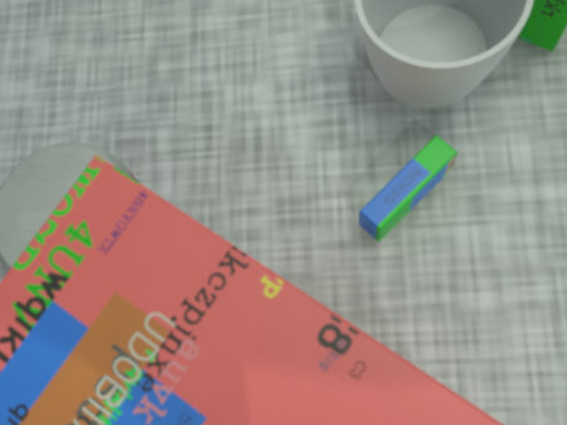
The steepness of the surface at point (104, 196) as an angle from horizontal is 0°.
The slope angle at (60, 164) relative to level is 0°.
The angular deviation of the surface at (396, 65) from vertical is 5°.
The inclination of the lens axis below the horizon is 72°.
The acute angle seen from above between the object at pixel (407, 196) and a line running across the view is 45°.
